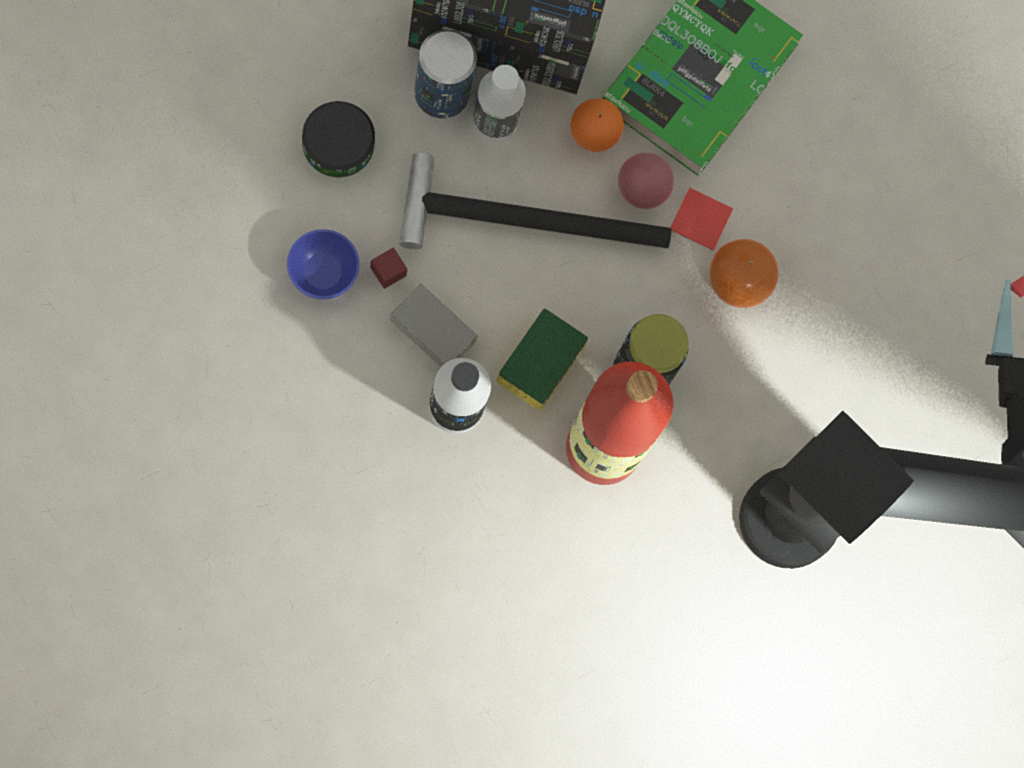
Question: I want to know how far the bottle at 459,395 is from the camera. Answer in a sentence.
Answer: The bottle at 459,395 is at a depth of 2.50 m.

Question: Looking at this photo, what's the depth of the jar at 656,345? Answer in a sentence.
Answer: In camera coordinates, the jar at 656,345 has a depth of 2.53 m.

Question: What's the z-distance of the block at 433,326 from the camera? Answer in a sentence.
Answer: The block at 433,326 sits 2.62 m from the camera.

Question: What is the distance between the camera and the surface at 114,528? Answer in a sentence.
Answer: Looking through the camera, the surface at 114,528 is about 2.56 m away.

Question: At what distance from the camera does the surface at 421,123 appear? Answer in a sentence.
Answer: The camera depth at the surface at 421,123 is 2.70 m.

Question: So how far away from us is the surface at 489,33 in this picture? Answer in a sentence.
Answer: The distance from the camera to the surface at 489,33 is 2.62 m.

